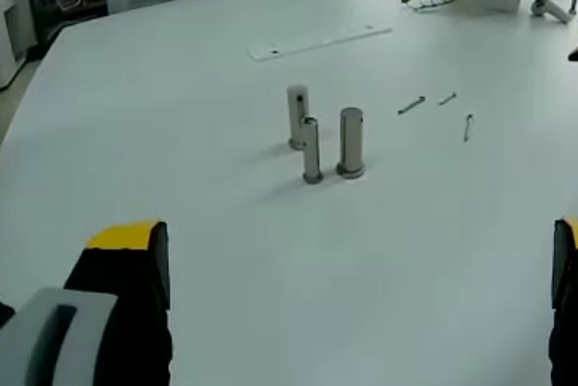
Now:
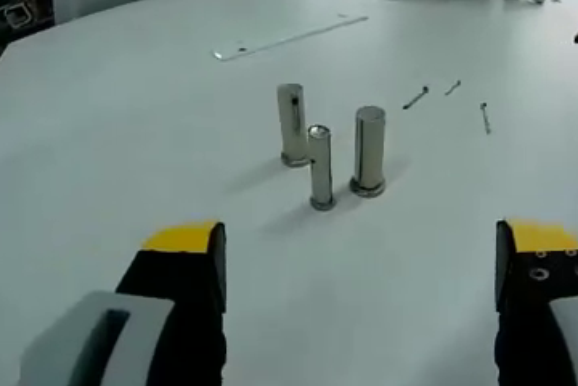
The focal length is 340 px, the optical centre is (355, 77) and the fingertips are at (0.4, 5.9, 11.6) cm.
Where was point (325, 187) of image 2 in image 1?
[314, 167]
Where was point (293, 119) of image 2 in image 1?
[298, 113]
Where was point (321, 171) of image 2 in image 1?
[311, 154]
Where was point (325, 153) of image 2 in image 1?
[313, 139]
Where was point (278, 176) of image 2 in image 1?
[283, 156]
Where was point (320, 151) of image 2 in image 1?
[309, 137]
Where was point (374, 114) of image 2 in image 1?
[356, 114]
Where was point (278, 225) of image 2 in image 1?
[272, 195]
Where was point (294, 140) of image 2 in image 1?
[299, 129]
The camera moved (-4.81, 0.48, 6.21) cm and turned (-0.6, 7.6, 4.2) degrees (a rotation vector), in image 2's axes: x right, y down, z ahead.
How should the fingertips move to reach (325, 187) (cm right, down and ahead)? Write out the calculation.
Match in image 1: (314, 167)
Lens distortion: small
With the camera's turn undone = (314, 167) rotated by (0.6, -7.6, -4.2) degrees = (274, 170)
Disparity in x = 274 - 325 = -51 px
Pixels from centre = 274 - 355 = -81 px
Depth = (focal length · move right - pixels from centre · move ahead) / disparity = (340 · (-4.81) - (-81) · 6.21) / (-51) = (-1635.4 - (-503.01)) / (-51) = -1132.39 / (-51) = 22.2 cm
Right of the camera ≈ -2.1 cm
Down from the camera ≈ 7.4 cm
From the fingertips = (right, down, depth) - fingertips = (-2.1, 7.4, 22.2) - (0.4, 5.9, 11.6) = (-2.5, 1.5, 10.6) cm
Would closing now pinch that exact spot? no
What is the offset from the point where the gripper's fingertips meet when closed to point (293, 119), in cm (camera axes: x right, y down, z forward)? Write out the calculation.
Match in image 1: (298, 113)
Lens distortion: small
With the camera's turn undone = (298, 113) rotated by (0.6, -7.6, -4.2) degrees = (253, 116)
Disparity in x = 253 - 293 = -40 px
Pixels from centre = 253 - 355 = -102 px
Depth = (focal length · move right - pixels from centre · move ahead) / disparity = (340 · (-4.81) - (-102) · 6.21) / (-40) = (-1635.4 - (-633.42)) / (-40) = -1001.98 / (-40) = 25.0 cm
Right of the camera = (x - centre x) · depth / focal length = (293 - 355) · 25.0 / 340 = -4.6 cm
Down from the camera = (y - centre y) · depth / focal length = (119 - 77) · 25.0 / 340 = 3.1 cm
From the fingertips = (right, down, depth) - fingertips = (-4.6, 3.1, 25.0) - (0.4, 5.9, 11.6) = (-5.0, -2.8, 13.4) cm
Would closing now pinch that exact spot? no
